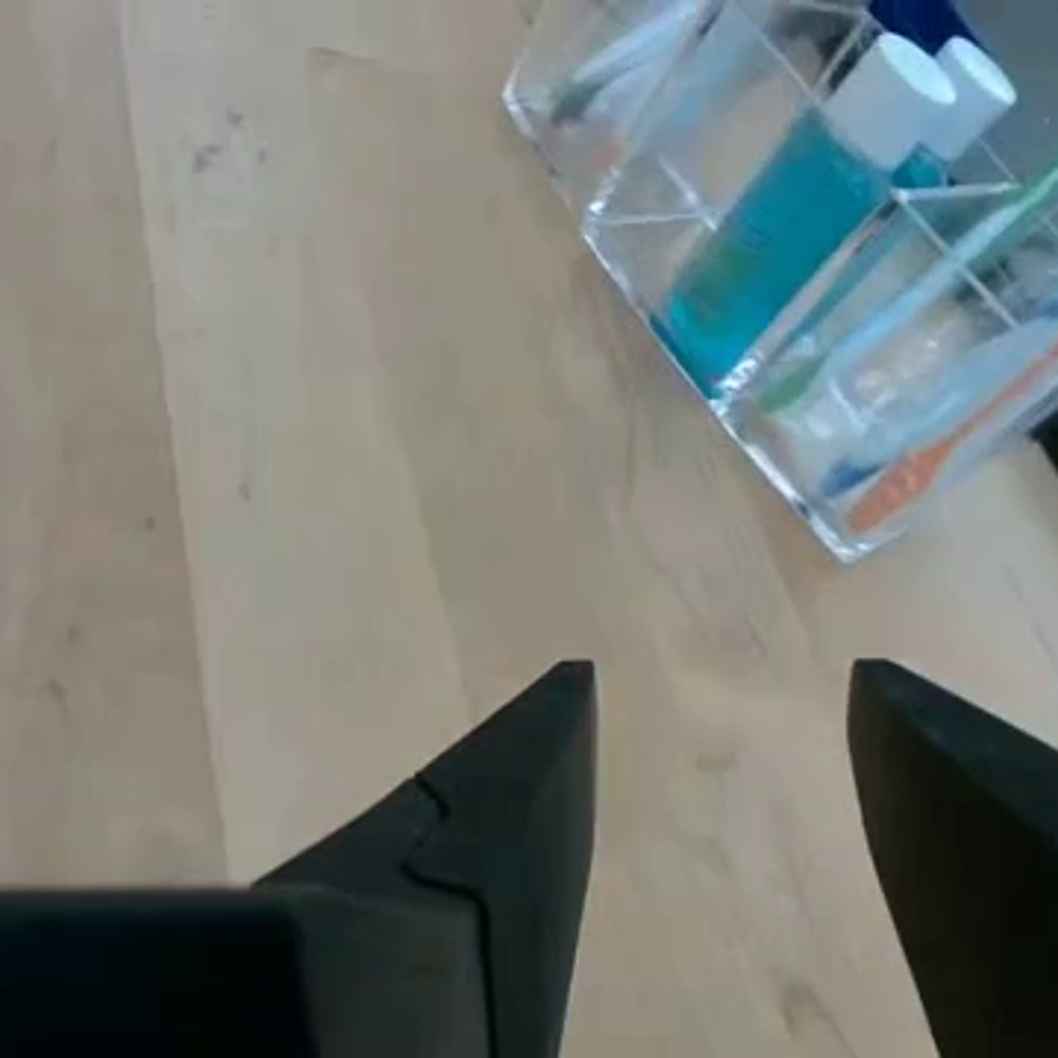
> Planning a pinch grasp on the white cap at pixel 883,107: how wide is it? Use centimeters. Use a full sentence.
Edge to edge, the white cap at pixel 883,107 spans 2.5 cm.
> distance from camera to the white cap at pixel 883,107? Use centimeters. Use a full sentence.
Measured from the camera, the white cap at pixel 883,107 is 21.4 cm away.
